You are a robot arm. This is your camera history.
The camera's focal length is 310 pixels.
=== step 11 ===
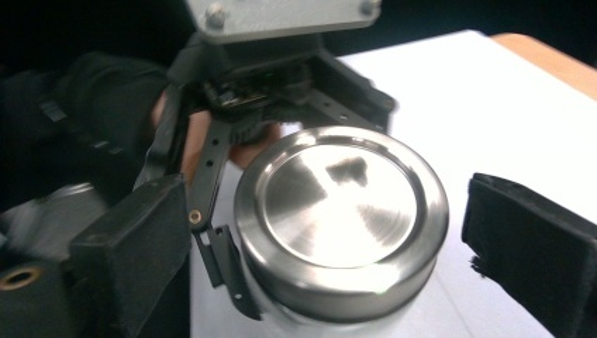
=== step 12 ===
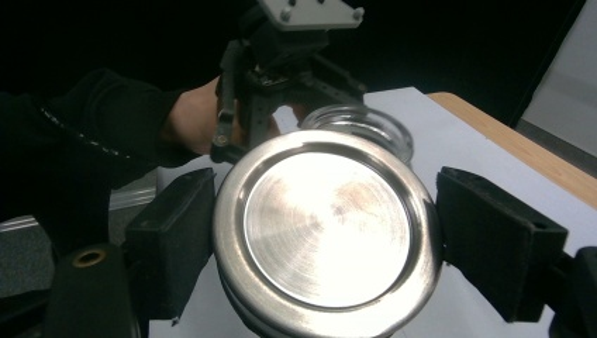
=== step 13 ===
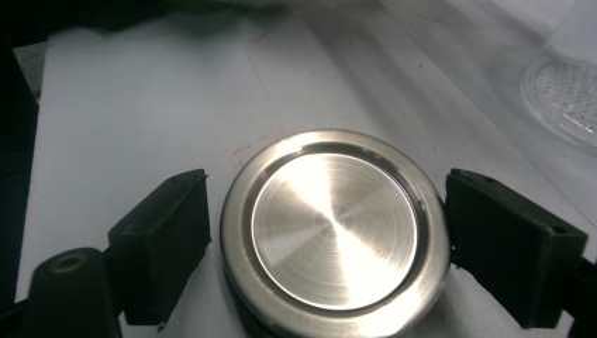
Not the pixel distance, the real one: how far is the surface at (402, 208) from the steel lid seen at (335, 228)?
20 millimetres
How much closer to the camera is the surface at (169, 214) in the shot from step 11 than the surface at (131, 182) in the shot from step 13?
49 millimetres
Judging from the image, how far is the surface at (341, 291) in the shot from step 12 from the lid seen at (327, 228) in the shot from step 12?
16 millimetres
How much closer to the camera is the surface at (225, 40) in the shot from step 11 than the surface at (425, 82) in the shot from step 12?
1086 millimetres
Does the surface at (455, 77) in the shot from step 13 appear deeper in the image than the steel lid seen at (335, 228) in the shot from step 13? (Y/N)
Y
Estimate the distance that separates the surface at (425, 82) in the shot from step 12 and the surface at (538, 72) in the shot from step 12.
718 millimetres
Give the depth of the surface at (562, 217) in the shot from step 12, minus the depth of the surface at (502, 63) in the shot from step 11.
-102 millimetres
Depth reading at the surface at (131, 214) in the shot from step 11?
65 millimetres
